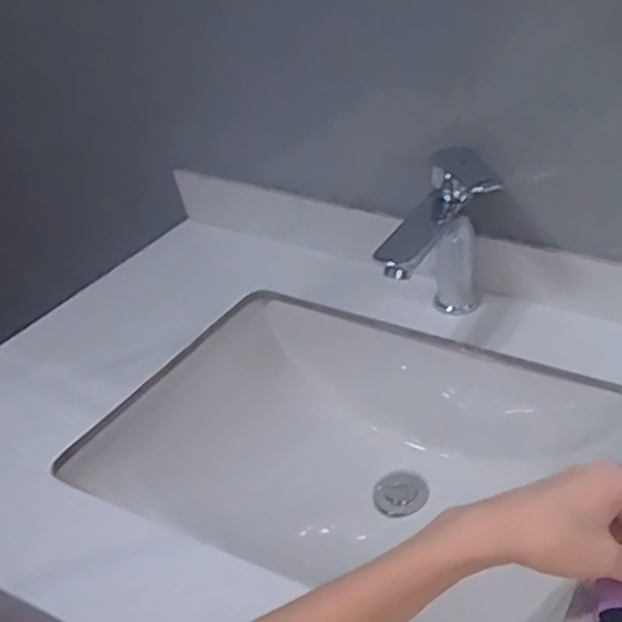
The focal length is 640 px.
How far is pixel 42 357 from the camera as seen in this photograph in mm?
779

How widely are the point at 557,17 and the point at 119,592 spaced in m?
0.58

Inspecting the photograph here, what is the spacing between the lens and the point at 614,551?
320 millimetres

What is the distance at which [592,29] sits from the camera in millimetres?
580

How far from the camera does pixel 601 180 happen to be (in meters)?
0.64

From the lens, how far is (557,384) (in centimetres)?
60.0

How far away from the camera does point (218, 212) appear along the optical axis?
92.5 cm

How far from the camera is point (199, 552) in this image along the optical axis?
0.48 meters

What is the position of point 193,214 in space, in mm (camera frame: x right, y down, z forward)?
(-137, -111, 916)

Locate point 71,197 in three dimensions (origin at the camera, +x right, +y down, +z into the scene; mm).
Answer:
(-220, -97, 721)

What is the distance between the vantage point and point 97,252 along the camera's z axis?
81.2cm

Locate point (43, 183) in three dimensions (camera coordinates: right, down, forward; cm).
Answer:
(-22.2, -9.9, 65.9)

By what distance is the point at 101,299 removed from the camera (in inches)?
33.03
